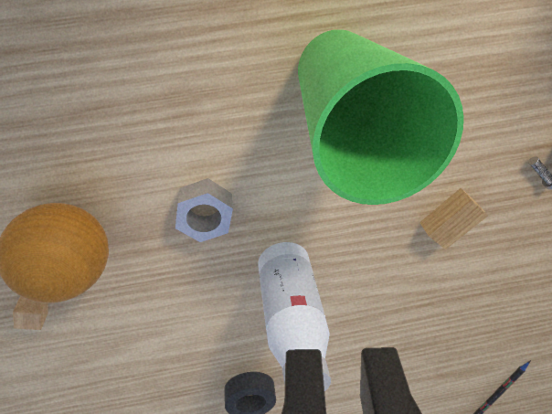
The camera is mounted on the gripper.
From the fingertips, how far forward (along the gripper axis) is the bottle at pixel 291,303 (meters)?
~0.170 meters

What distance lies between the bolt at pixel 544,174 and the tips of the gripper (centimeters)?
~31.2 centimeters

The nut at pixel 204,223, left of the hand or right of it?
left

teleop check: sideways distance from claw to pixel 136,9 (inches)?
4.1 inches to the left

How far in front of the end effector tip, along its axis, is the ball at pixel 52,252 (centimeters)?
~14.3 centimeters

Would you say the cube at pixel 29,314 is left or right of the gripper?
left

